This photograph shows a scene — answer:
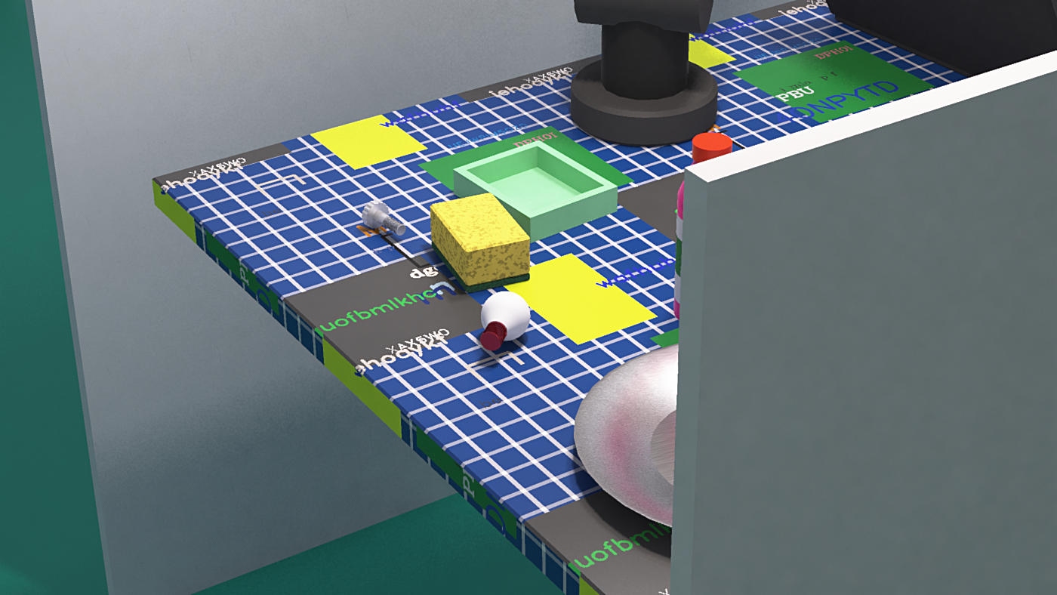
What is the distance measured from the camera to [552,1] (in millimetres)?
2299

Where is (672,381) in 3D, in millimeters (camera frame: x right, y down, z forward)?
(106, 62, 1523)

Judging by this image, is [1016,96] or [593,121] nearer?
[1016,96]

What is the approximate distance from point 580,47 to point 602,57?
45.2 cm

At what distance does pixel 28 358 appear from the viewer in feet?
9.260

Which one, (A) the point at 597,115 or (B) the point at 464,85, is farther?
(B) the point at 464,85

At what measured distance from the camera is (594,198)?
1752 mm

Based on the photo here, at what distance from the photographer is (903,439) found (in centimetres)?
125.8

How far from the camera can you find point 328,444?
239.7cm

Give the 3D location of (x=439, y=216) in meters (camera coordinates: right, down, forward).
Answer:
(-0.073, -0.066, 1.687)

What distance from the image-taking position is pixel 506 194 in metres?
1.797

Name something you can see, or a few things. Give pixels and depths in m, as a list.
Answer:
- bulb (503, 319): 1.568 m
- tray (539, 189): 1.805 m

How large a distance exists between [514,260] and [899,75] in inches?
21.58

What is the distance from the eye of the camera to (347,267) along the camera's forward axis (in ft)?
5.560

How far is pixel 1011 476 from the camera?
1340 millimetres

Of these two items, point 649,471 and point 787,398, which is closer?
point 787,398

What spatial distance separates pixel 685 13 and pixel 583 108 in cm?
13.6

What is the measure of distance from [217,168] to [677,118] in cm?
41.8
